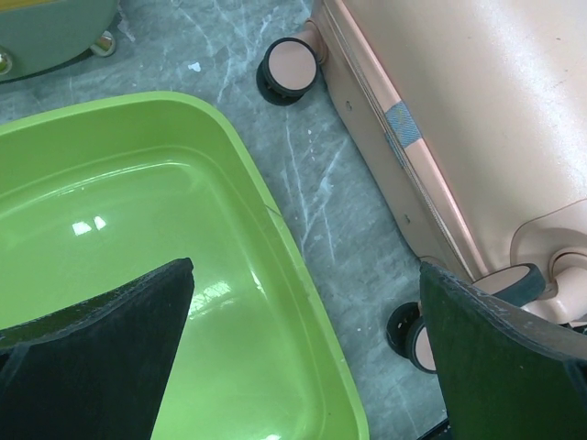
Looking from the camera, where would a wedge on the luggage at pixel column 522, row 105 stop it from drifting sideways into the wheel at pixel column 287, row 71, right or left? Left.
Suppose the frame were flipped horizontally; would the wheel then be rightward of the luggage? Yes.
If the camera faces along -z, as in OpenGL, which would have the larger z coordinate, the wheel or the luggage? The luggage.
